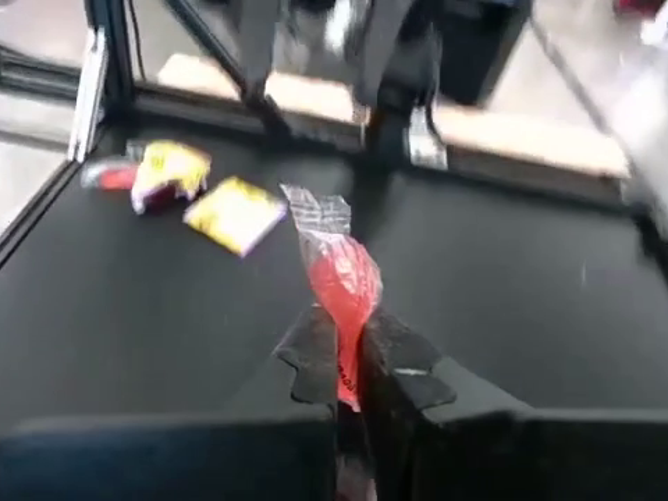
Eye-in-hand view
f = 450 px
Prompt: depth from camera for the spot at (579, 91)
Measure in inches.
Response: 121.5 in.

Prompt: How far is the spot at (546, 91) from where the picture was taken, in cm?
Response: 292.5 cm.

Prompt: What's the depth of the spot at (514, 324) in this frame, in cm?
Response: 47.1 cm.

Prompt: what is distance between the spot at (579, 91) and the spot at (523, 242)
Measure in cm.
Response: 305.5 cm.

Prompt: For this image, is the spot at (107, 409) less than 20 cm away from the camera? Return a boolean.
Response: False

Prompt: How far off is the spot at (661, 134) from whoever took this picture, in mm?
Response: 2877 mm.

